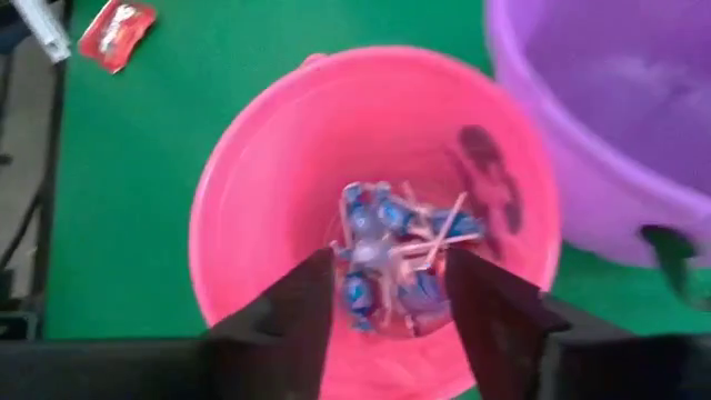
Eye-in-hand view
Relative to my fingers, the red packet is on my left.
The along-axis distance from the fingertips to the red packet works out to 0.331 m.
